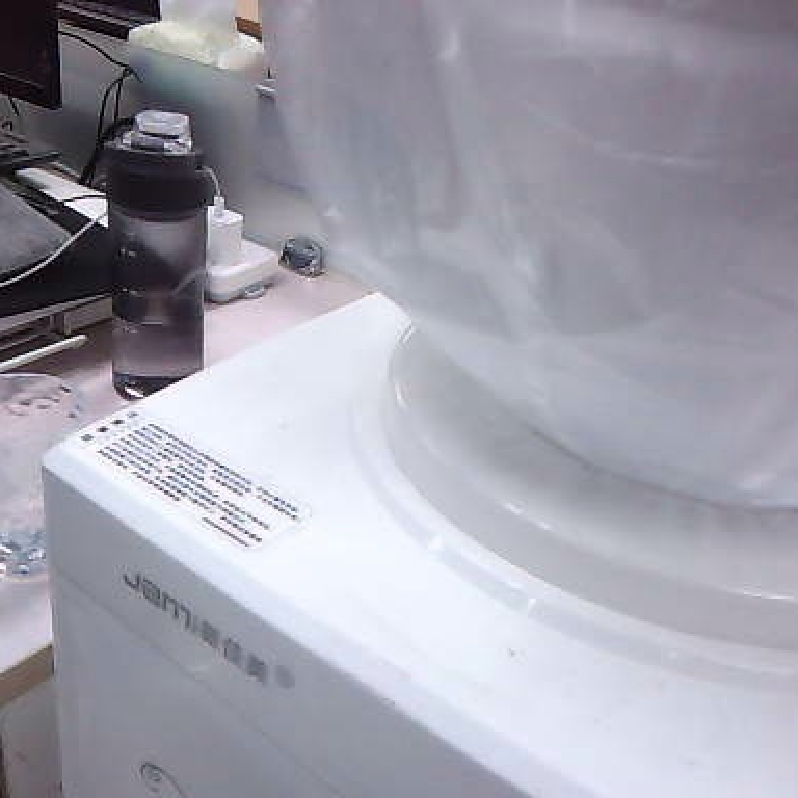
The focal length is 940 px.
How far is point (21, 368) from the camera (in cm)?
74.8
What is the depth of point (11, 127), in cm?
106.6
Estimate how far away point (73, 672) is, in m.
0.340
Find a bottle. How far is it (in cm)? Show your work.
Position in the image: (163, 188)
Opposite edges: (116, 255), (205, 252)
Span in pixels = sqrt((205 - 116)^2 + (255 - 252)^2) = 89 px
Physical span ≈ 6.3 cm
Distance = focal length * physical span / span in pixels = 940 * 6.3 / 89 = 66.5 cm
